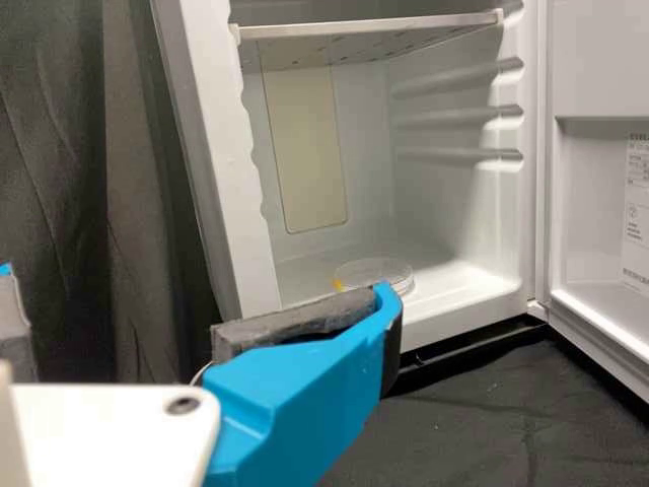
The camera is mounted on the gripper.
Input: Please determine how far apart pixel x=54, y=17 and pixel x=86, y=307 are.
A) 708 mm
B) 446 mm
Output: B) 446 mm
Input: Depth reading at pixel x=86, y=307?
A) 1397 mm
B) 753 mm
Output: B) 753 mm
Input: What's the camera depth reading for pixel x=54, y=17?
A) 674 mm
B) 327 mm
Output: A) 674 mm
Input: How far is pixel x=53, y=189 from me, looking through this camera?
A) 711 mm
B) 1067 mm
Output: A) 711 mm
